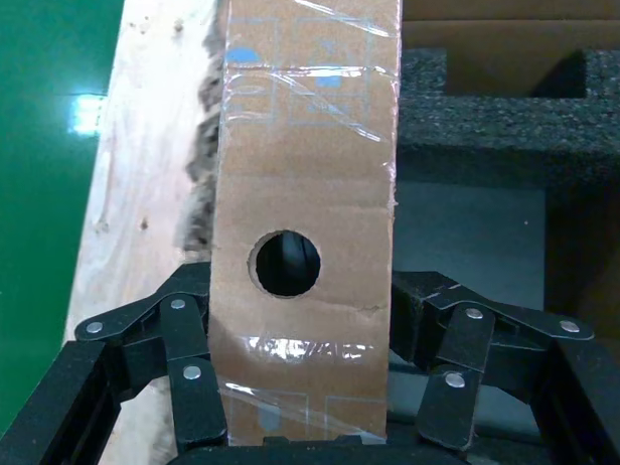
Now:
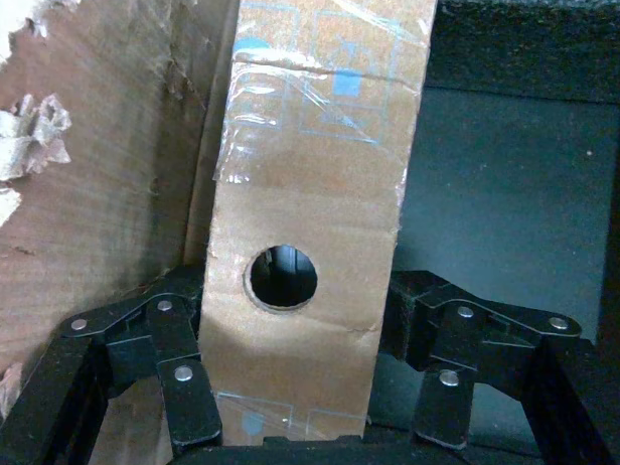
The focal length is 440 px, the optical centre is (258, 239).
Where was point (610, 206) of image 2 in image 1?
[543, 260]
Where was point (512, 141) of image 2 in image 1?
[474, 217]
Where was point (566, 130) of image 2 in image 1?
[509, 209]
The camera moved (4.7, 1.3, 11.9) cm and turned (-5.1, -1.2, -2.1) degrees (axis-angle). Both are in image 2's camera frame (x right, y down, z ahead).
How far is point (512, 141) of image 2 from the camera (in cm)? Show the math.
Match in image 1: (474, 217)
Lens distortion: small
With the camera's turn undone = (474, 217) rotated by (5.1, 1.2, 2.1) degrees = (489, 185)
Disparity in y = 185 - 141 = 44 px
Pixels from centre = 185 - 239 = -54 px
Depth = (focal length * move down - pixels from centre * move ahead) / disparity = (440 * 1.3 - (-54) * 11.9) / 44 = (572 - (-642.6)) / 44 = 1214.6 / 44 = 27.6 cm
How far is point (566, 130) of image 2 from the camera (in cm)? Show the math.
Match in image 1: (509, 209)
Lens distortion: small
With the camera's turn undone = (509, 209) rotated by (5.1, 1.2, 2.1) degrees = (525, 178)
Disparity in y = 178 - 130 = 48 px
Pixels from centre = 178 - 239 = -61 px
Depth = (focal length * move down - pixels from centre * move ahead) / disparity = (440 * 1.3 - (-61) * 11.9) / 48 = (572 - (-725.9)) / 48 = 1297.9 / 48 = 27.0 cm
